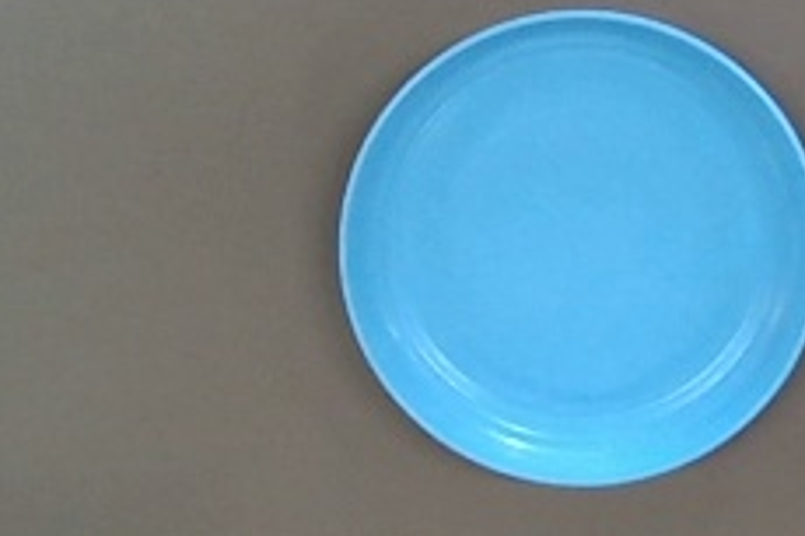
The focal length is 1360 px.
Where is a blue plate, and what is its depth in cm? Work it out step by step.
Position in the image: (582, 239)
Edges: (413, 79), (750, 416)
Size in the image = sqrt((750 - 413)^2 + (416 - 79)^2) = 477 px
Actual size ≈ 20.1 cm
Distance = focal length * actual size / size in the image = 1360 * 20.1 / 477 = 57.3 cm
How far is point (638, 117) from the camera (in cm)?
56.5
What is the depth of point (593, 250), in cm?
57.9
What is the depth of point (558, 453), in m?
0.590
